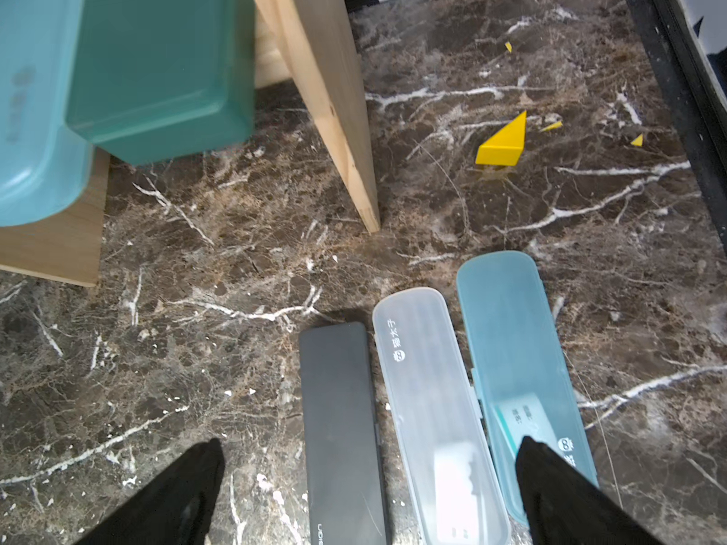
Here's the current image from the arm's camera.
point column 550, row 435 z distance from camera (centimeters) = 25
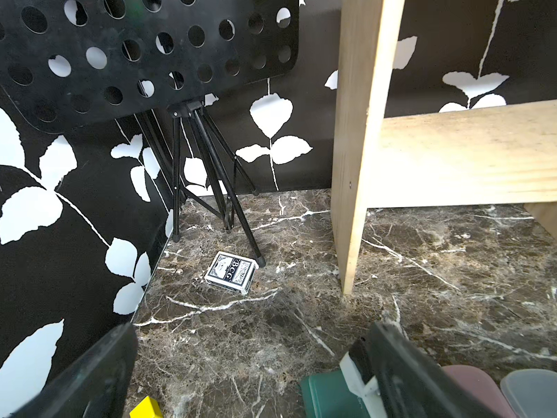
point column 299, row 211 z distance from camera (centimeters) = 60
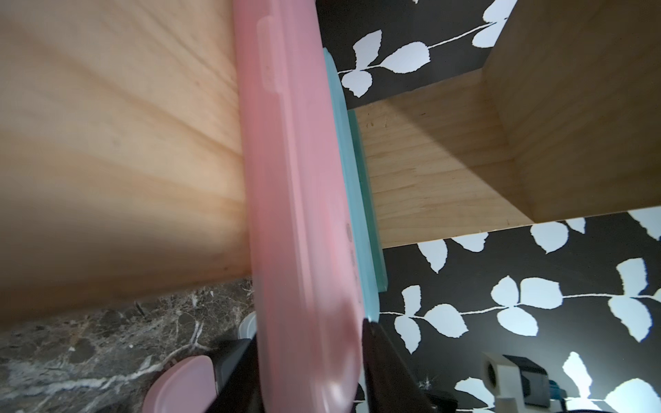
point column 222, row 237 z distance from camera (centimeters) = 6
